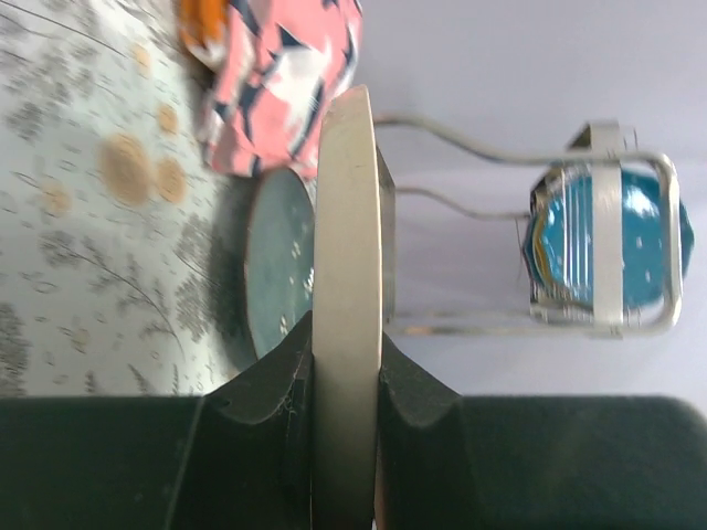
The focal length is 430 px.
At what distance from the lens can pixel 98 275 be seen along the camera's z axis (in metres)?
0.22

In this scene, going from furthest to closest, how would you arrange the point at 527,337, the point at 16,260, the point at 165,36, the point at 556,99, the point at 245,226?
the point at 527,337 > the point at 556,99 > the point at 245,226 > the point at 165,36 > the point at 16,260

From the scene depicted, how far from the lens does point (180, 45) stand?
0.29 m

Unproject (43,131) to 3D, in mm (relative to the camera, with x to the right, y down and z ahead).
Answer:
(-132, -60, 188)

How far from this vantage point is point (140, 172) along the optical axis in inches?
9.87

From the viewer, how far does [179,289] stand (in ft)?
0.94

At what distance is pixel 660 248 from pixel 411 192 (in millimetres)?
458

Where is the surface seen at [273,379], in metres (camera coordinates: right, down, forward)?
(-0.014, 0.022, 0.087)

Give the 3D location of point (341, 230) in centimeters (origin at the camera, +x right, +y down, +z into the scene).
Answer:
(-0.1, -0.9, 9.8)

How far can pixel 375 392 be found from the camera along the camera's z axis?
80mm

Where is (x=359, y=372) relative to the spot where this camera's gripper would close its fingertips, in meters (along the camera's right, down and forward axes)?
(0.005, 0.005, -0.055)

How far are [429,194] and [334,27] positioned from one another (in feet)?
1.85

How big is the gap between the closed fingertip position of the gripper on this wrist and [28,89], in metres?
0.17

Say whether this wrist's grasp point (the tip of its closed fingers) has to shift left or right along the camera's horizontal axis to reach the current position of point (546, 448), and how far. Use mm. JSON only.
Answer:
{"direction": "right", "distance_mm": 16}

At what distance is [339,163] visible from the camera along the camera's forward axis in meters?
0.10

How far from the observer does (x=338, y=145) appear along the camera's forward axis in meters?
0.10

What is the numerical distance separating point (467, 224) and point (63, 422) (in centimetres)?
97.3

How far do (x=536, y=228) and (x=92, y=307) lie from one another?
22.76 inches

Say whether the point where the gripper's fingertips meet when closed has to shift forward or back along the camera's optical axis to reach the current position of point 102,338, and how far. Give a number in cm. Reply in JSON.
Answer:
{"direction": "forward", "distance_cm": 7.1}

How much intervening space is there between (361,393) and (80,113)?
0.663 feet

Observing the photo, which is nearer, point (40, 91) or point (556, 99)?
point (40, 91)

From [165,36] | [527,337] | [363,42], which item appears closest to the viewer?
[165,36]

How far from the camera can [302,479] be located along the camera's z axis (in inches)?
3.05

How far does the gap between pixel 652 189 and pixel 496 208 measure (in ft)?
1.40

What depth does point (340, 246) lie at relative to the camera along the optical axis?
0.10 meters

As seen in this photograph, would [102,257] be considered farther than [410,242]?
No

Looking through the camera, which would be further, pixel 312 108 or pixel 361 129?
pixel 312 108
